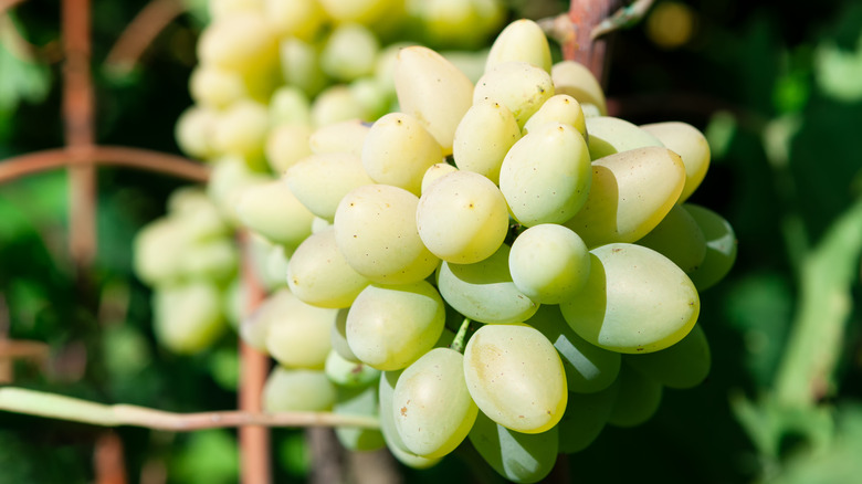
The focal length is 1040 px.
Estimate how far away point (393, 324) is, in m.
0.211
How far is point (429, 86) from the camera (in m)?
0.222
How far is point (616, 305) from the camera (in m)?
0.204
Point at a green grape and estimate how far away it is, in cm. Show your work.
Location: (632, 301)
Endpoints: (560, 303), (698, 301)
Apparent size = √((698 - 560)² + (303 - 301)²) = 138 px
Real size ≈ 2.7 cm
Distance from the camera = focal length · real size / apparent size = 1040 · 2.7 / 138 = 20.3 cm
